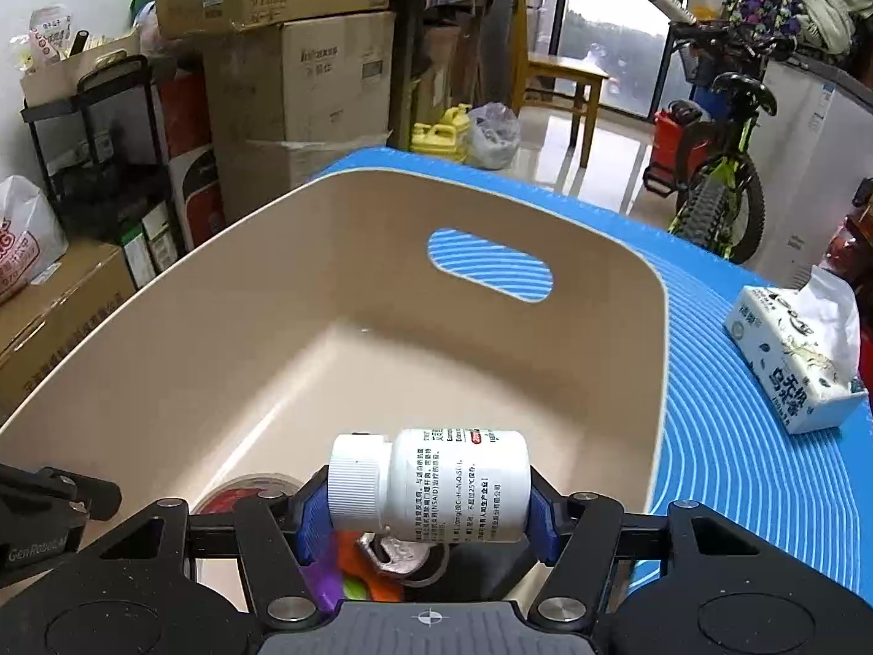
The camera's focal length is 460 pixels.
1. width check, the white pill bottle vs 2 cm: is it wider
Yes.
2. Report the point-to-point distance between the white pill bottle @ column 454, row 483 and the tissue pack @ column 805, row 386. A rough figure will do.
Around 32 cm.
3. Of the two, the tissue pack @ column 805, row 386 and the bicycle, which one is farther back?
The bicycle, I'd say.
